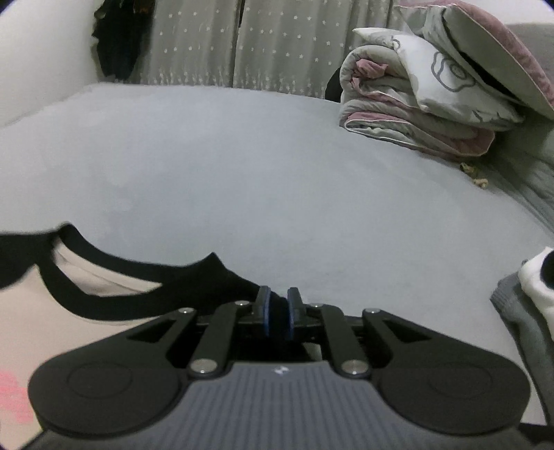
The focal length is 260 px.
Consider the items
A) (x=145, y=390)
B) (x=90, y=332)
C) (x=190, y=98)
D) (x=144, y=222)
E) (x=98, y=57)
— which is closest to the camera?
(x=145, y=390)

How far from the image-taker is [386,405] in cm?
4.0

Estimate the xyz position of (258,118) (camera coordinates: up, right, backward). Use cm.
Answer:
(26.5, -5.1, -56.8)

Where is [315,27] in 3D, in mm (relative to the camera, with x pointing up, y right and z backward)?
(1600, 283, -1545)

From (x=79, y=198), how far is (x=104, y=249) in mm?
106

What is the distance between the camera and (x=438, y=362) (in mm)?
50

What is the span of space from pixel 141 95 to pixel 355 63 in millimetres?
771

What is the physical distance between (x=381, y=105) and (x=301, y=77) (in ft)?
4.977

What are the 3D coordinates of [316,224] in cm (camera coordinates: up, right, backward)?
(0.6, 3.4, -24.0)

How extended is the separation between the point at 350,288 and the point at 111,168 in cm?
31.6

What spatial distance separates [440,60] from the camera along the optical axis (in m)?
0.448

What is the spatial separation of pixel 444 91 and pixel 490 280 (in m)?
0.472

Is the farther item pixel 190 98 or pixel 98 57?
pixel 98 57

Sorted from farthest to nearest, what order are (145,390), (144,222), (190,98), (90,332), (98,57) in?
(98,57)
(190,98)
(144,222)
(90,332)
(145,390)

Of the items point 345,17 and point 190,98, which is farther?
point 345,17

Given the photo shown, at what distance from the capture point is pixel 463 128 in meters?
0.520

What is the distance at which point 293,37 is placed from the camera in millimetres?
1613

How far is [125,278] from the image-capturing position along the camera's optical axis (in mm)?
148

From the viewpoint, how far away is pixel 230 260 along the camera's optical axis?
18.6 cm

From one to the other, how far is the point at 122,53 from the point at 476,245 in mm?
2413

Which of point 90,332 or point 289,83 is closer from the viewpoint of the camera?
point 90,332

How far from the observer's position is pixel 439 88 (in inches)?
17.45

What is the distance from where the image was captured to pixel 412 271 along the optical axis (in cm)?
20.3
